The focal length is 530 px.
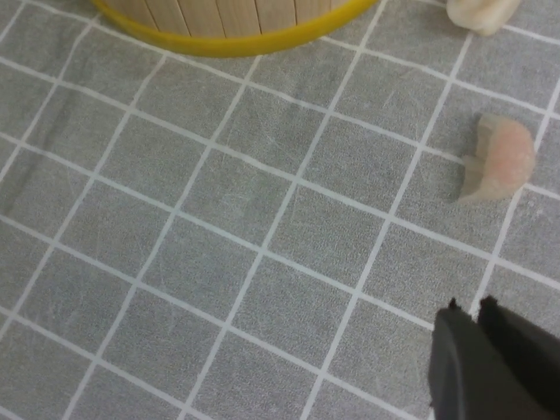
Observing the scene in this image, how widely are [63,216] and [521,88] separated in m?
0.24

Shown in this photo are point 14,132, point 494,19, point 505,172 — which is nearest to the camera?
point 505,172

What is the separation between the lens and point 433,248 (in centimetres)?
24.8

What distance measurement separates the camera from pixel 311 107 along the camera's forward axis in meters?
0.28

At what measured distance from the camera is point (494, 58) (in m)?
0.28

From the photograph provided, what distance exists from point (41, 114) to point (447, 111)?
0.22 metres

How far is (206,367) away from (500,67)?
207 millimetres

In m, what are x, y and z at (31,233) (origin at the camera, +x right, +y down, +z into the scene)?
(-0.128, 0.012, 0.269)

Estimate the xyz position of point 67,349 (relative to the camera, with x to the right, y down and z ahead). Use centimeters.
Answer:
(-10.1, 6.6, 24.8)

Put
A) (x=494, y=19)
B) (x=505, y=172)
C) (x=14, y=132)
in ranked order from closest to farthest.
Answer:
(x=505, y=172), (x=494, y=19), (x=14, y=132)

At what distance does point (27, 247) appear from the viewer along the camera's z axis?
267mm

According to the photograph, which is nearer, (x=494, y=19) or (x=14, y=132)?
(x=494, y=19)

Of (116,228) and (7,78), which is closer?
(116,228)

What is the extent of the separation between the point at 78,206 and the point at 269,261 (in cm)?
10.4

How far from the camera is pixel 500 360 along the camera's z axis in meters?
0.09

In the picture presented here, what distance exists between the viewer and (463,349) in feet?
0.30

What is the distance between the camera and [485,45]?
0.28 meters

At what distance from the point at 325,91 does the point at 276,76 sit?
0.03m

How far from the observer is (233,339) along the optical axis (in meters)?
0.24

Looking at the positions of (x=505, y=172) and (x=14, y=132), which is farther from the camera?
(x=14, y=132)

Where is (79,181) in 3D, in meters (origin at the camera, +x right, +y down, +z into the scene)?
(-0.105, -0.015, 0.276)

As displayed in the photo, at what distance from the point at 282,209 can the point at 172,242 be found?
0.06 meters

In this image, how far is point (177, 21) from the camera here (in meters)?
0.27
